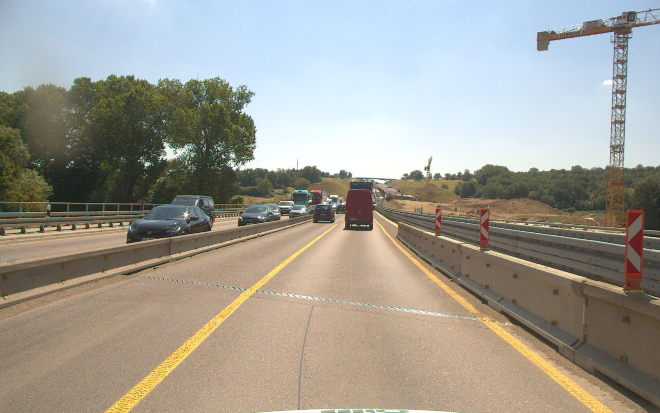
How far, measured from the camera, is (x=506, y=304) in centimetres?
817

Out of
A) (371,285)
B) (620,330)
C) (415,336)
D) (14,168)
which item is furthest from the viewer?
(14,168)

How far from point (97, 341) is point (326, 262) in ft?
31.3

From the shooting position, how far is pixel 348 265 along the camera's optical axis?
14788mm

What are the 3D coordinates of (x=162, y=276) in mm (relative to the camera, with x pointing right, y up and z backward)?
(-3635, -1464, -11628)

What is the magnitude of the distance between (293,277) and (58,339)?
20.4 ft

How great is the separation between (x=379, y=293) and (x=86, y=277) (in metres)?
5.21

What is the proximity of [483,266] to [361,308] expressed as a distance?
276 cm

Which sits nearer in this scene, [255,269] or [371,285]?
[371,285]

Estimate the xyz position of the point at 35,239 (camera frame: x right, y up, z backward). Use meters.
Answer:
(-11.51, -1.32, -21.30)

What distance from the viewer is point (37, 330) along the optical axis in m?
6.45

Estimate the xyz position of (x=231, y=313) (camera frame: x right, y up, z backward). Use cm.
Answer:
(-145, -147, -776)

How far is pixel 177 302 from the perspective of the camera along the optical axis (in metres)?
8.45

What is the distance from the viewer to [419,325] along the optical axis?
7.28m

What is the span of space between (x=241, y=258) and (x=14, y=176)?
73.9 meters

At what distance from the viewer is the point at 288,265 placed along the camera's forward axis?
14198 millimetres

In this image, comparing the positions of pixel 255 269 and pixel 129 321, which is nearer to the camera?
pixel 129 321

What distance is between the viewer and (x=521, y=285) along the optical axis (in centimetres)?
778

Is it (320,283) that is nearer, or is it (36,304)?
(36,304)

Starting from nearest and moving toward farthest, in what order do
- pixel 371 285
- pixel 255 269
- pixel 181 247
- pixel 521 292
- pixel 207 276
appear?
pixel 521 292 → pixel 371 285 → pixel 207 276 → pixel 255 269 → pixel 181 247

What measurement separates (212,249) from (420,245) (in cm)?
686

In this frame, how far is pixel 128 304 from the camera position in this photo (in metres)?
8.12

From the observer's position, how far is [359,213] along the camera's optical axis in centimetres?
3728
